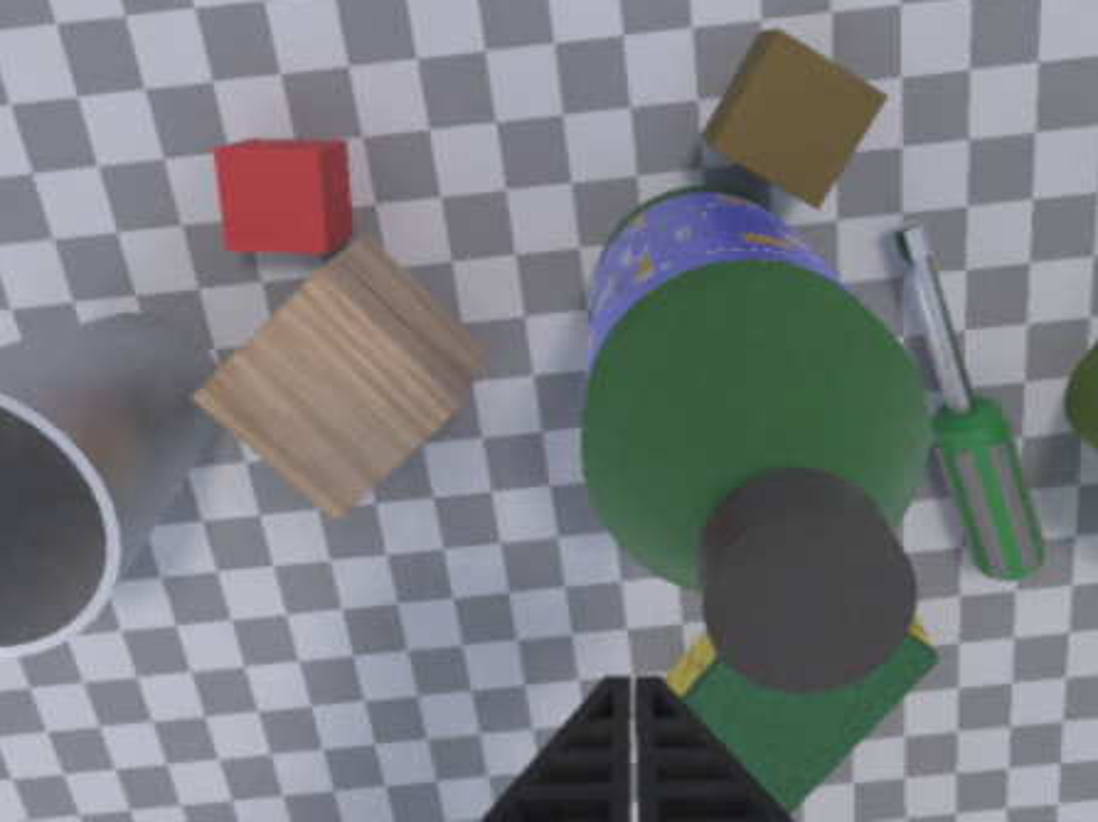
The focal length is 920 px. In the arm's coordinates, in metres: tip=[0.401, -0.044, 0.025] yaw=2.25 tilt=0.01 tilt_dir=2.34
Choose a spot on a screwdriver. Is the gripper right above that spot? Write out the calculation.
Screwdriver: at (973, 436)
Going straight down, the gripper lands at: (627, 507)
Error right in the image ≈ 0.109 m
Error up in the image ≈ -0.037 m, after correcting for the viewing angle (in raw pixels, the point is above the landing spot)
Image right, in the arm's axes = (cos(yaw), sin(yaw)) = (cos(2.25), sin(2.25)) = (-0.628, 0.778)
Image up, in the arm's axes = (-sin(yaw), cos(yaw)) = (-0.778, -0.628)
Move = error right × image right + error up × image up = 0.109 × (-0.628, 0.778) + (-0.037) × (-0.778, -0.628) = (-0.040, 0.108) m
New position = tip + move = (0.401, -0.044) + (-0.040, 0.108) = (0.361, 0.064) m
Distance to move = √((-0.040)² + 0.108²) = 0.115 m
Lined up (within 0.02 m)? 0.115 ≥ 0.02, so no
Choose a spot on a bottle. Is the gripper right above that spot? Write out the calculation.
Bottle: at (749, 417)
Going straight down, the gripper lands at: (627, 507)
Error right in the image ≈ 0.020 m
Error up in the image ≈ 0.022 m
Image right, in the arm's axes = (cos(yaw), sin(yaw)) = (cos(2.25), sin(2.25)) = (-0.628, 0.778)
Image up, in the arm's axes = (-sin(yaw), cos(yaw)) = (-0.778, -0.628)
Move = error right × image right + error up × image up = 0.020 × (-0.628, 0.778) + 0.022 × (-0.778, -0.628) = (-0.030, 0.002) m
New position = tip + move = (0.401, -0.044) + (-0.030, 0.002) = (0.371, -0.042) m
Distance to move = √((-0.030)² + 0.002²) = 0.030 m
Lined up (within 0.02 m)? 0.030 ≥ 0.02, so no
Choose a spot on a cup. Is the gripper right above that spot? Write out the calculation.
Cup: at (1, 498)
Going straight down, the gripper lands at: (627, 507)
Error right in the image ≈ -0.179 m
Error up in the image ≈ -0.040 m
Image right, in the arm's axes = (cos(yaw), sin(yaw)) = (cos(2.25), sin(2.25)) = (-0.628, 0.778)
Image up, in the arm's axes = (-sin(yaw), cos(yaw)) = (-0.778, -0.628)
Move = error right × image right + error up × image up = -0.179 × (-0.628, 0.778) + (-0.040) × (-0.778, -0.628) = (0.144, -0.114) m
New position = tip + move = (0.401, -0.044) + (0.144, -0.114) = (0.545, -0.158) m
Distance to move = √(0.144² + (-0.114)²) = 0.184 m
Lined up (within 0.02 m)? 0.184 ≥ 0.02, so no
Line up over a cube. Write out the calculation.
Cube: at (345, 377)
Going straight down, the gripper lands at: (627, 507)
Error right in the image ≈ -0.074 m
Error up in the image ≈ -0.003 m
Image right, in the arm's axes = (cos(yaw), sin(yaw)) = (cos(2.25), sin(2.25)) = (-0.628, 0.778)
Image up, in the arm's axes = (-sin(yaw), cos(yaw)) = (-0.778, -0.628)
Move = error right × image right + error up × image up = -0.074 × (-0.628, 0.778) + (-0.003) × (-0.778, -0.628) = (0.049, -0.056) m
New position = tip + move = (0.401, -0.044) + (0.049, -0.056) = (0.450, -0.100) m
Distance to move = √(0.049² + (-0.056)²) = 0.074 m
Lined up before the move (within 0.02 m)? 0.074 ≥ 0.02, so no
